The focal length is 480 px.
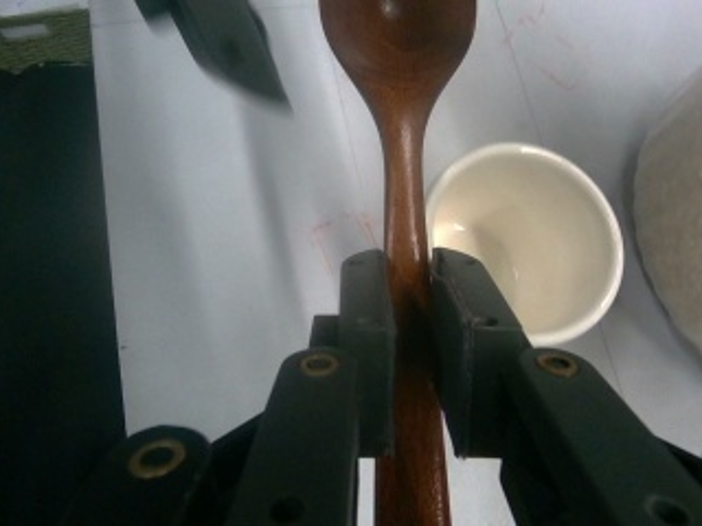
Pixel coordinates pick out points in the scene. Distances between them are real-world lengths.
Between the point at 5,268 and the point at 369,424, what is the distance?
253mm

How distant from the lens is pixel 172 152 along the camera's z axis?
210mm

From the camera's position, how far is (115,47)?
0.218m

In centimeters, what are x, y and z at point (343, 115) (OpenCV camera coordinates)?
(-0.3, -6.9, 22.1)

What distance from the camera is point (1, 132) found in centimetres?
27.8

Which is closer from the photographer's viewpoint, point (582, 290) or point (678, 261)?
point (582, 290)

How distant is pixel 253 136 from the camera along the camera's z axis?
21.4 centimetres

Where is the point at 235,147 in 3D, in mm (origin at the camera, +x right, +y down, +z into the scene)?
(-51, -51, 212)

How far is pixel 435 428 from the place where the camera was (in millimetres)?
90

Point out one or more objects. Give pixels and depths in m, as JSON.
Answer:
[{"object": "cup", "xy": [527, 235], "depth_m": 0.182}]

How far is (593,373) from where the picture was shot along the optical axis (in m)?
0.067

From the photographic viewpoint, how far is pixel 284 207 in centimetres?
20.8

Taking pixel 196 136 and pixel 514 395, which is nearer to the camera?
pixel 514 395

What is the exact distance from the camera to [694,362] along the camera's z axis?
20.5 cm

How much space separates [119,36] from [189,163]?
0.071 meters

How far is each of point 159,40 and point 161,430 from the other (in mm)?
212

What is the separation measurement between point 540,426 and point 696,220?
0.486 ft

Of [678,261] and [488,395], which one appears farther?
[678,261]
